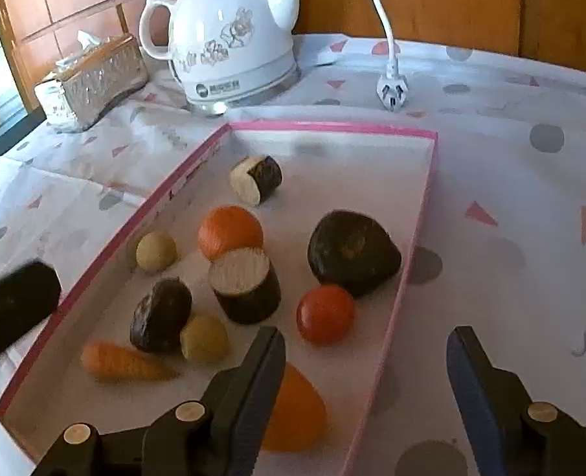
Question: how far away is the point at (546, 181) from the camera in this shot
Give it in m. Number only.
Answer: 0.254

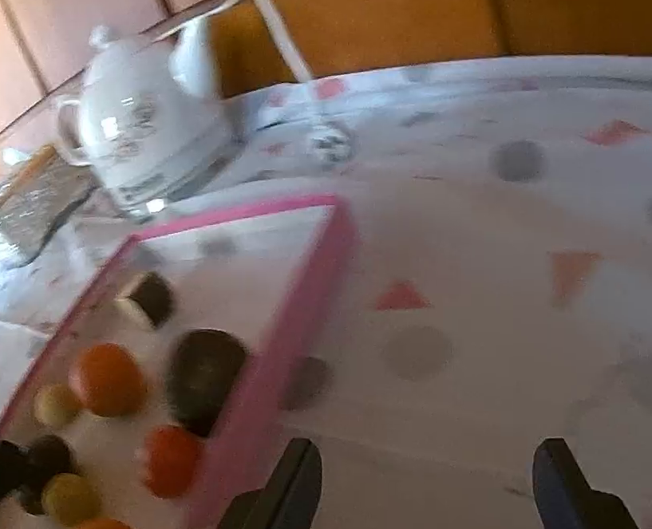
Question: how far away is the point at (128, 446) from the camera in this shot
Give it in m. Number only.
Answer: 0.224

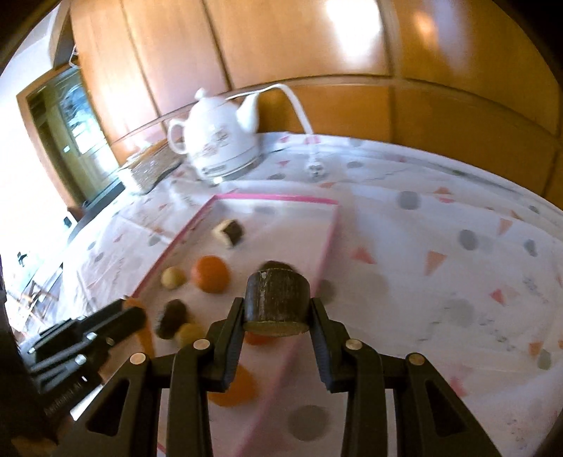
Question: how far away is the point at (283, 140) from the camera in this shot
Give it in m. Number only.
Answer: 0.430

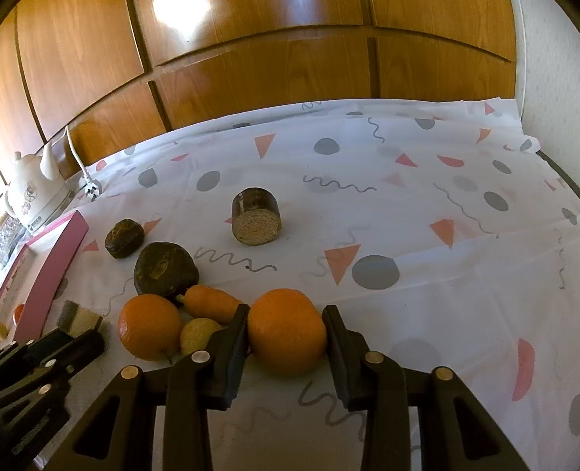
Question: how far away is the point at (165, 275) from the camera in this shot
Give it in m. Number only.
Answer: 0.136

